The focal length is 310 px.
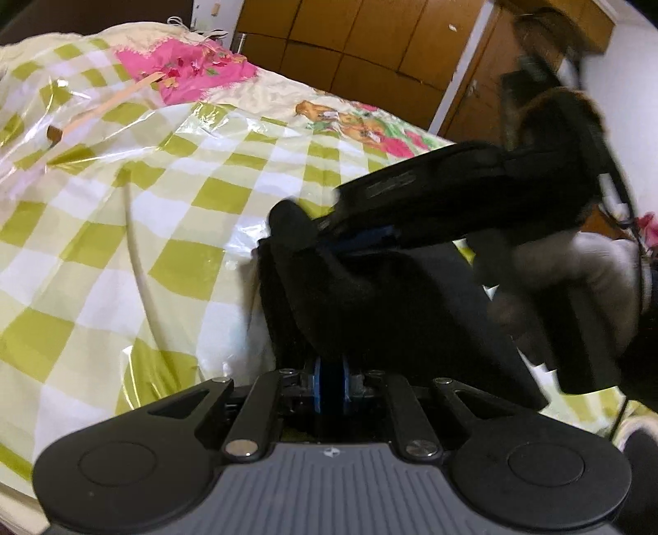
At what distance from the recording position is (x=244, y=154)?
1.295 feet

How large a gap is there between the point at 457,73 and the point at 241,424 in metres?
3.19

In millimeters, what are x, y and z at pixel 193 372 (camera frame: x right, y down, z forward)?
(-85, 55, 170)

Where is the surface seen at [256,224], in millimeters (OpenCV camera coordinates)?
(-75, -58, 294)

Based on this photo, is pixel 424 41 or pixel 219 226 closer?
pixel 219 226

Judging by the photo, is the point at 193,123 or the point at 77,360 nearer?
the point at 77,360

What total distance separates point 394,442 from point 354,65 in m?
2.49

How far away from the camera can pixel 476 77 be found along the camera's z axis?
2.21 metres

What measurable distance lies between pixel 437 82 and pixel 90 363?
2.57m

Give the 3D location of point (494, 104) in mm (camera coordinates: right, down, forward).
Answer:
(1595, -1748, 2333)

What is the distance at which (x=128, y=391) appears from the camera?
5.75 inches

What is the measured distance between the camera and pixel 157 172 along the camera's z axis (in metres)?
0.29

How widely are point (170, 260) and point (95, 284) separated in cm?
6.7

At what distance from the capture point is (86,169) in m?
0.24

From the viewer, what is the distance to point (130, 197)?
249 mm

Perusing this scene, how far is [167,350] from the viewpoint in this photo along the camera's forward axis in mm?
174

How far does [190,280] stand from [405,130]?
893mm

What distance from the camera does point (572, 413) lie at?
23.0cm

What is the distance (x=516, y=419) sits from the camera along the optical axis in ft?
0.21

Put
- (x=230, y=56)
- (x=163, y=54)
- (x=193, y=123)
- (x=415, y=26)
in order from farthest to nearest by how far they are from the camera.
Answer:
1. (x=415, y=26)
2. (x=230, y=56)
3. (x=163, y=54)
4. (x=193, y=123)

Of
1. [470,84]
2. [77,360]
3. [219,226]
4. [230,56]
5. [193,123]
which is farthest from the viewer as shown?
[470,84]

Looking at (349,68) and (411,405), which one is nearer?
(411,405)

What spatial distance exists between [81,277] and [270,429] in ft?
0.71
